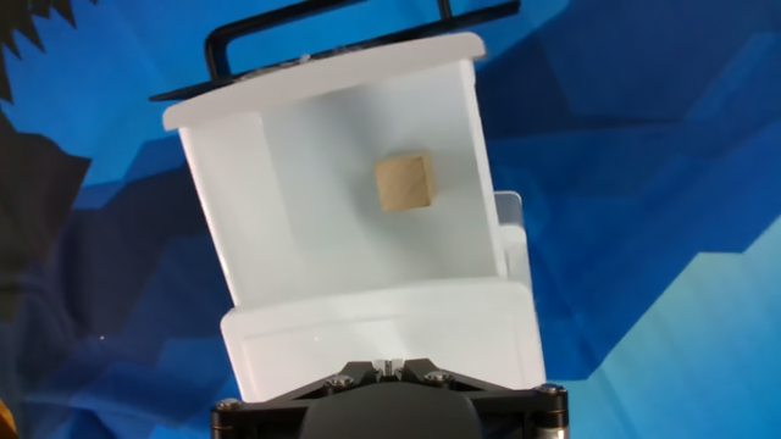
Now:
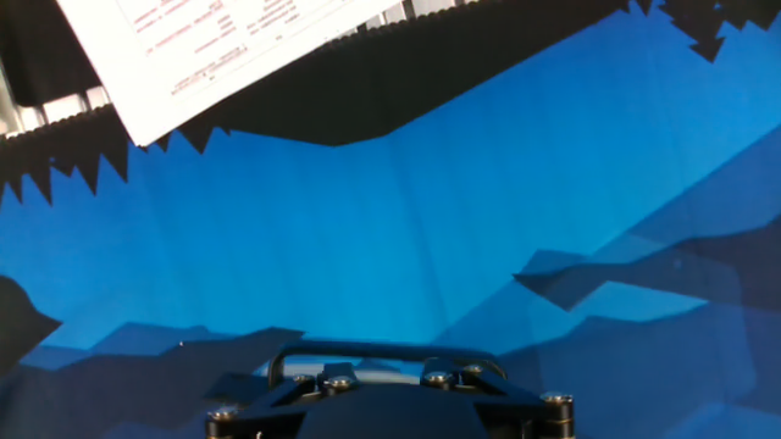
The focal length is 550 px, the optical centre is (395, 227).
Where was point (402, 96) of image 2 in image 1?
out of view
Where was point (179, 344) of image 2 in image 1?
hidden
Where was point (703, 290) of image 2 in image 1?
out of view
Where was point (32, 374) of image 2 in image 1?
[85, 217]
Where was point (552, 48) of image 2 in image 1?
out of view
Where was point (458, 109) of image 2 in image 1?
out of view
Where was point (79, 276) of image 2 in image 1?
[89, 110]
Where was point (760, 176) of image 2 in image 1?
out of view
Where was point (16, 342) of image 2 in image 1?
[62, 190]
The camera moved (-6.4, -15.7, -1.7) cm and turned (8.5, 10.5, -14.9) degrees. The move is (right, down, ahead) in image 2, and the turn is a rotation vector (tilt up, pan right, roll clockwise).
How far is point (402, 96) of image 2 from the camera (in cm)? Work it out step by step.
In image 1: out of view, so can't triangulate
Estimated depth: about 44.7 cm
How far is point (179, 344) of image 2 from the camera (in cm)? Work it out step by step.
In image 1: hidden, so can't triangulate
Estimated depth: about 48.2 cm
